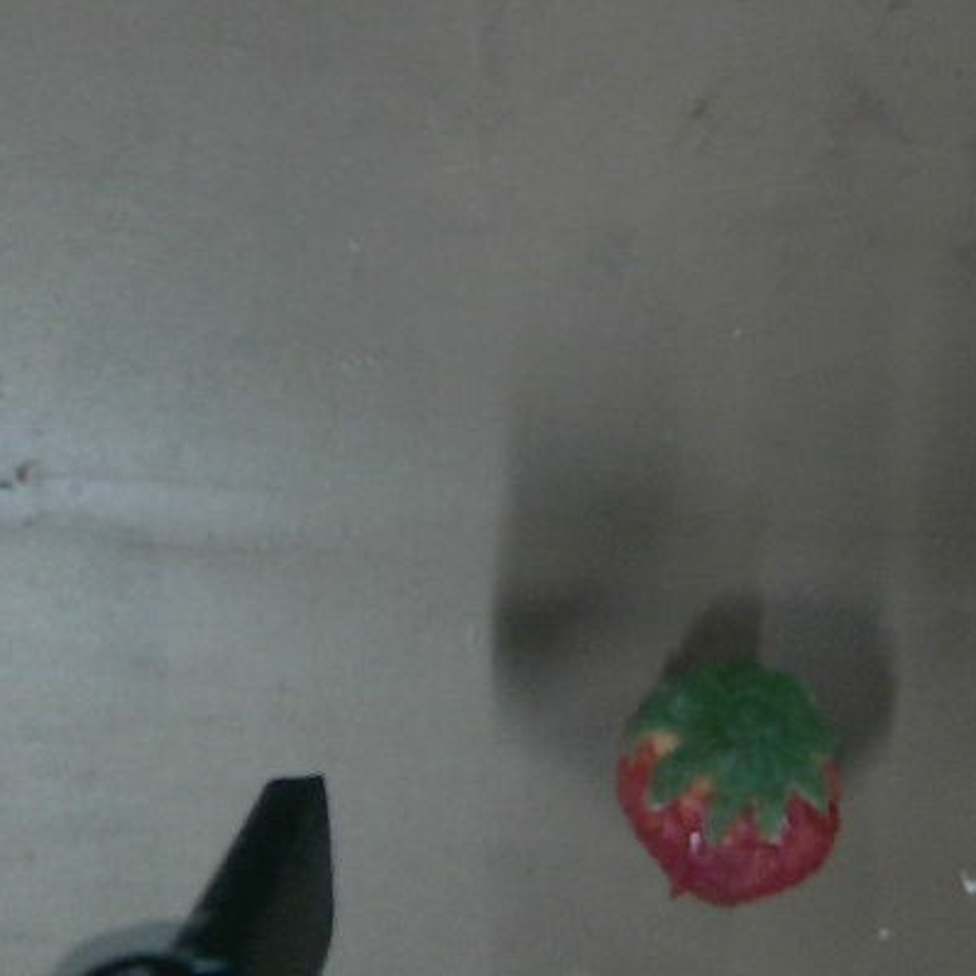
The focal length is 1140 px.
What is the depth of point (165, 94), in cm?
15.9
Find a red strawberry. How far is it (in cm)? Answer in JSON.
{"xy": [730, 781], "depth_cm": 14.8}
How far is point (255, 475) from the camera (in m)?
0.167
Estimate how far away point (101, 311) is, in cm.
16.4
